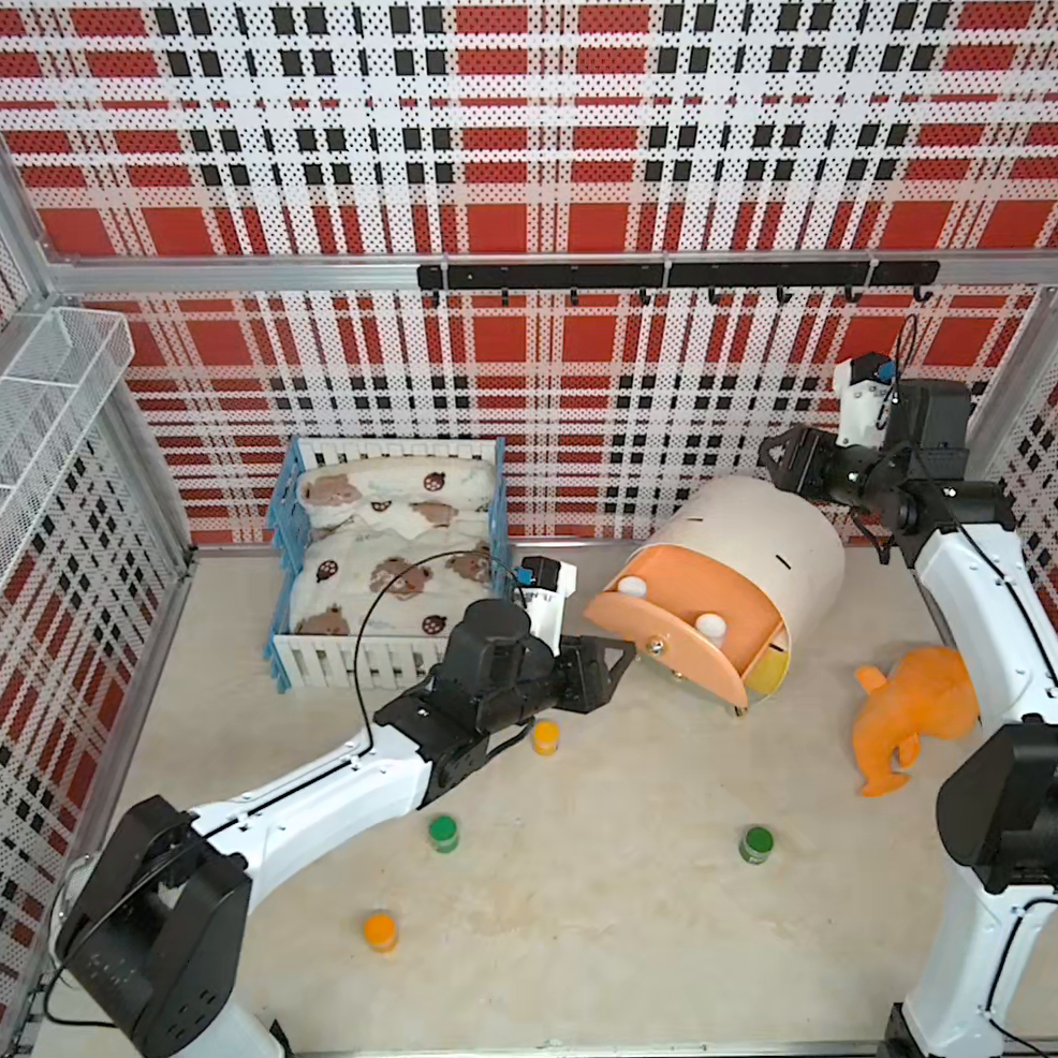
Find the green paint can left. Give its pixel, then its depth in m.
(443, 833), 0.901 m
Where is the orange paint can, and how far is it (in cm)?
(379, 931), 83.4 cm
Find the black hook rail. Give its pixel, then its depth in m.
(641, 276), 0.898 m
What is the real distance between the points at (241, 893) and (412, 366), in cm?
78.3
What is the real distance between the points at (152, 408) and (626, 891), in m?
0.91
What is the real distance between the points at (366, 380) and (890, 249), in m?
0.67
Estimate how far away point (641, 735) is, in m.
1.03
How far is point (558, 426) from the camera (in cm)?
113.4
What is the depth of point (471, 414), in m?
1.11
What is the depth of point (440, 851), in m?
0.92
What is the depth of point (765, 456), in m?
0.85
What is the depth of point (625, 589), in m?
0.91
